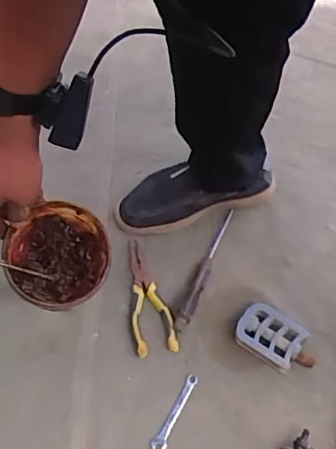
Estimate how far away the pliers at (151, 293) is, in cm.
80.2
